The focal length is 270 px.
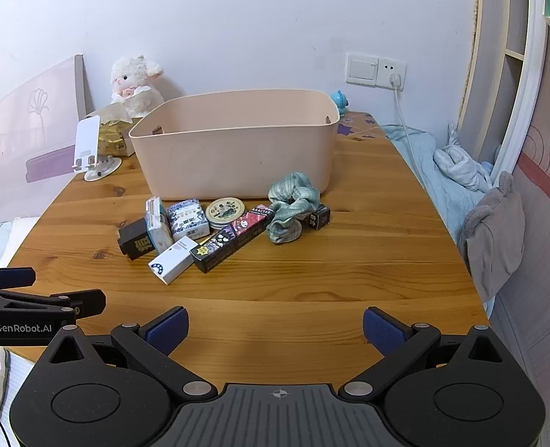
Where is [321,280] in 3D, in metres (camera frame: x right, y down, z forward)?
(0.051, 0.061, 0.291)

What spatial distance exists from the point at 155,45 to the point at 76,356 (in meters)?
0.816

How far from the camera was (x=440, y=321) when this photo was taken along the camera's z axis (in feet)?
0.786

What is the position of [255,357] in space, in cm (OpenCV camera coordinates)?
(-1.8, 12.0, 22.5)

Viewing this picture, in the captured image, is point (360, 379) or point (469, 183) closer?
point (360, 379)

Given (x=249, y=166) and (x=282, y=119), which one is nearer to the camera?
(x=249, y=166)

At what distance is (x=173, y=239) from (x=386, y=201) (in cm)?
31.0

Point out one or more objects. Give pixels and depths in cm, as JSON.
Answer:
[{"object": "long dark cartoon-print box", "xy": [233, 237], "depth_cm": 30.8}, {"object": "white box", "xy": [171, 260], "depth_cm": 29.6}, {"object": "small black box", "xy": [320, 216], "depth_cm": 34.0}, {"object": "black cube", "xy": [136, 239], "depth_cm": 30.7}, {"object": "patterned box", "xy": [189, 219], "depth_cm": 33.7}, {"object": "round tin", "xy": [225, 209], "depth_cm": 35.3}]

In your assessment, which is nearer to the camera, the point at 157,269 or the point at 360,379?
the point at 360,379

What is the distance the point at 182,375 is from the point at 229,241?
0.250m

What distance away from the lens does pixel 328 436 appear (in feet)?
0.129

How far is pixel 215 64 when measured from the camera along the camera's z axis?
2.154ft

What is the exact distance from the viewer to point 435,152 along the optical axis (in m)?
0.629

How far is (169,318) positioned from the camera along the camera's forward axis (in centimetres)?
10.8

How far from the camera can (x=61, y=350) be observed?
62 mm

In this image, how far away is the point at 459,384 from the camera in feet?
0.155

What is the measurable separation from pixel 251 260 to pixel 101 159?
0.468m

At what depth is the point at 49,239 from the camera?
14.13 inches
